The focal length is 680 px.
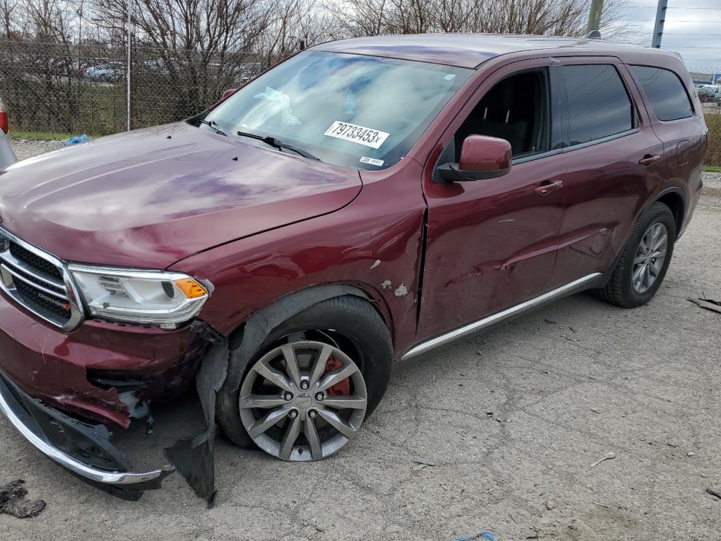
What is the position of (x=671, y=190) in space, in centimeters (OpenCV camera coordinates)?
(222, -57, 484)

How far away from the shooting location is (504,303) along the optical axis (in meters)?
3.79

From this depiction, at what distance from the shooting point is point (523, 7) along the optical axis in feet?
46.4

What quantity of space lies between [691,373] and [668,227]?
4.25ft

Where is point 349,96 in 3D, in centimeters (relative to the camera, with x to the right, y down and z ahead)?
(-6, -93, 359)

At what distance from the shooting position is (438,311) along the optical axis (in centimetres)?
335

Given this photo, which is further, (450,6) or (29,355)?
(450,6)

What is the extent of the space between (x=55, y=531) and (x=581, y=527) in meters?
2.03

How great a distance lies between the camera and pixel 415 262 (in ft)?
10.2

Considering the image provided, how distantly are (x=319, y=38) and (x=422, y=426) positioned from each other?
11.7m

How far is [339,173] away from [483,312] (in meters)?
1.18

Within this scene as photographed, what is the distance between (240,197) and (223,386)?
2.47ft

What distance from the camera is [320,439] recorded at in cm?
304

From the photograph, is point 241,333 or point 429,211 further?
point 429,211

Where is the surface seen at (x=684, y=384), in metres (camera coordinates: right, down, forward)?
(1.91, 0.67, 4.03)

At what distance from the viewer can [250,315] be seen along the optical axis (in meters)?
2.59

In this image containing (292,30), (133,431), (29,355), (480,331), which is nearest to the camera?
(29,355)

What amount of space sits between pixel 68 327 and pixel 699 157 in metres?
4.59

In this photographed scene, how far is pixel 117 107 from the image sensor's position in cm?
1160

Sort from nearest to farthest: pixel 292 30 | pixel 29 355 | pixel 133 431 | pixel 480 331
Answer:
pixel 29 355, pixel 133 431, pixel 480 331, pixel 292 30

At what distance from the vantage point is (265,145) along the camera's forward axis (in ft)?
11.2

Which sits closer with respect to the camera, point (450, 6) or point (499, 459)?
point (499, 459)

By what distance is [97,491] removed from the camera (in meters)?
2.73
